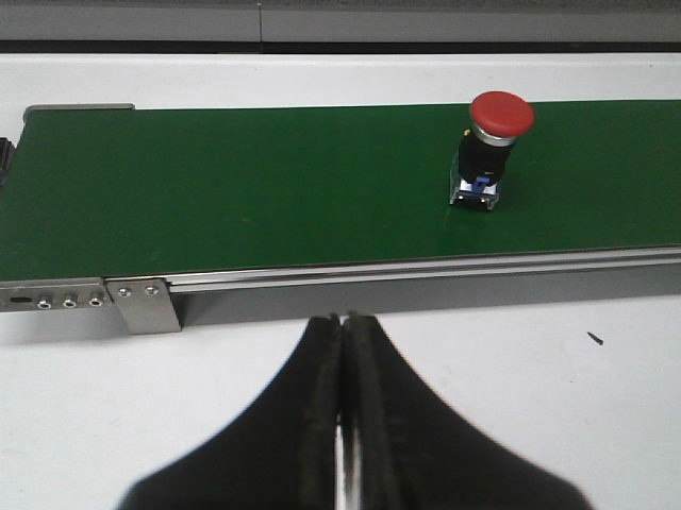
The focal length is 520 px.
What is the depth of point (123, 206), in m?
0.34
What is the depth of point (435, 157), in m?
0.39
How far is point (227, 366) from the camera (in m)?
0.35
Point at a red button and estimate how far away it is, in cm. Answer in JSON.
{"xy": [502, 114], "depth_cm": 30.1}
